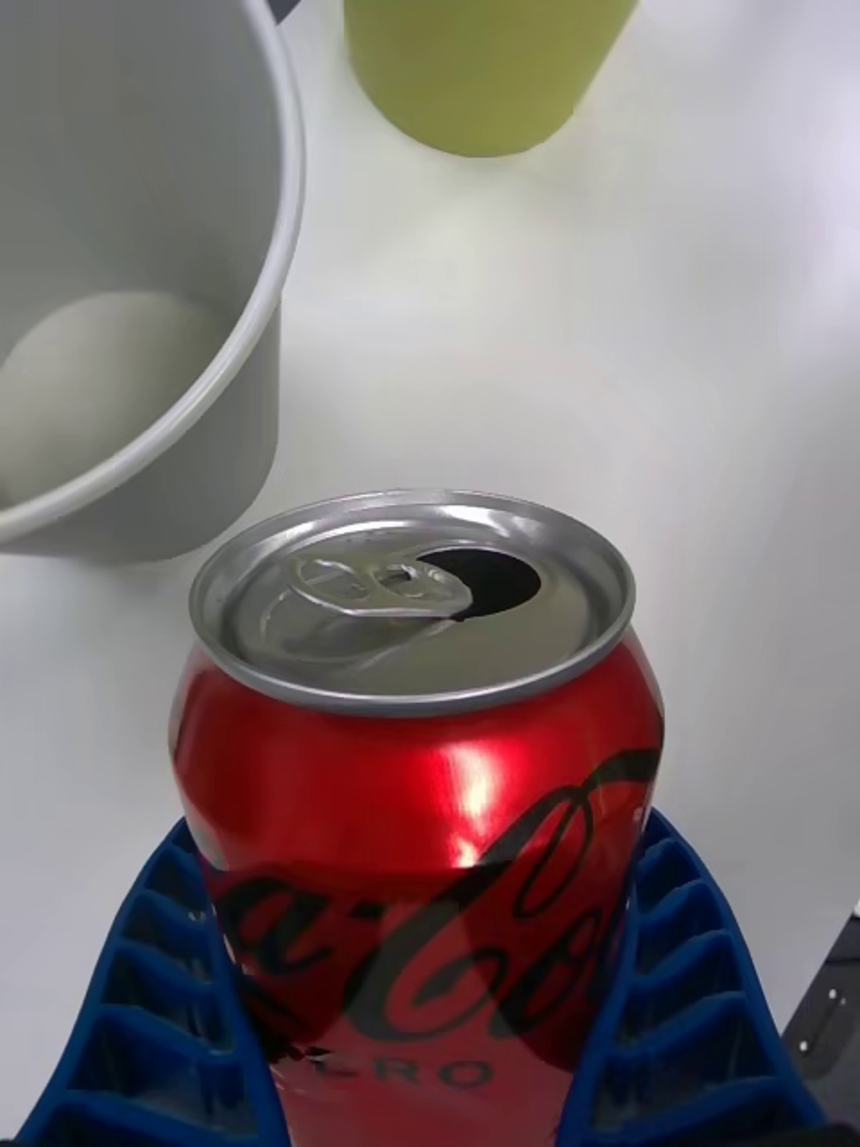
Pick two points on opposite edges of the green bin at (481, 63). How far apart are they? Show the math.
Real size ≈ 14.0 cm
Edges: (357, 78), (592, 78)
Size in the image = 592 - 357 = 235 px
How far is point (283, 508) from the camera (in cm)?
39.9
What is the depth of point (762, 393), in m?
0.450
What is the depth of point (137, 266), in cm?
37.7
